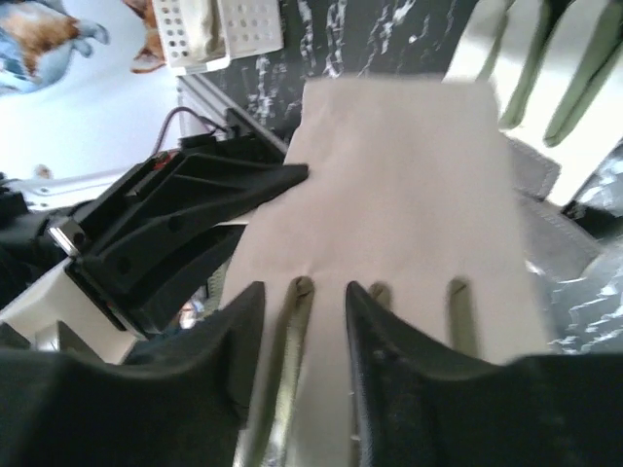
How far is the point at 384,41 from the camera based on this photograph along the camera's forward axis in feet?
1.181

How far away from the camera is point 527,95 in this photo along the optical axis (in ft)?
0.903

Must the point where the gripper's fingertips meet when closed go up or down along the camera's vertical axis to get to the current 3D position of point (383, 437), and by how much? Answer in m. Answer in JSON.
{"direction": "down", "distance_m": 0.020}

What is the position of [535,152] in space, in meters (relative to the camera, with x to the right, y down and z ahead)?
(0.168, -0.064, 0.285)

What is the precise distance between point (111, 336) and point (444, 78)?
30.9 centimetres

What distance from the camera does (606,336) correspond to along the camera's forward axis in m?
0.288

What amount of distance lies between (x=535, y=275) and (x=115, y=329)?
31.5cm

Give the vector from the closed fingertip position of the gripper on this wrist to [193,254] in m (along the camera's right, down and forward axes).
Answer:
(-0.064, -0.010, 0.066)

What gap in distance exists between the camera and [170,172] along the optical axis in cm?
22.8

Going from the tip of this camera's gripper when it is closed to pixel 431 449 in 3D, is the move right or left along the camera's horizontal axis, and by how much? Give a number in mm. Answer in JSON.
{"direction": "right", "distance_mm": 20}

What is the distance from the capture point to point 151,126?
2.668 feet

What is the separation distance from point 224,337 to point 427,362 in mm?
44

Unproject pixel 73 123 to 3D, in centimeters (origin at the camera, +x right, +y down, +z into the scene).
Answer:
(-44.8, -21.5, 70.9)

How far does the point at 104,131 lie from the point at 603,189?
31.93 inches

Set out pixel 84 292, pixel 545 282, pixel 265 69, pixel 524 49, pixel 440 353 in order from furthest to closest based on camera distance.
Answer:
1. pixel 265 69
2. pixel 545 282
3. pixel 524 49
4. pixel 84 292
5. pixel 440 353

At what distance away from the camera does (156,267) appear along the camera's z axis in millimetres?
201

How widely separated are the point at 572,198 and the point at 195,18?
57.4 centimetres

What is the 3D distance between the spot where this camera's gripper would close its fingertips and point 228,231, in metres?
0.090

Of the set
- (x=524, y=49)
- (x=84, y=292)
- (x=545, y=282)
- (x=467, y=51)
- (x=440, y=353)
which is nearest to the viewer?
(x=440, y=353)

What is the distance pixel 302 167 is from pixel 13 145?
2.288 ft

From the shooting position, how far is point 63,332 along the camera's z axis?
0.172 metres

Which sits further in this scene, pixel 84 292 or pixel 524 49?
pixel 524 49

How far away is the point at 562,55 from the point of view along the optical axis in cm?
24.4

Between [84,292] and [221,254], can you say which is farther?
[221,254]

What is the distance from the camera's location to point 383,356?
0.254 ft

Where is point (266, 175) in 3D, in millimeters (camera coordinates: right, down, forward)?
(-28, -37, 231)
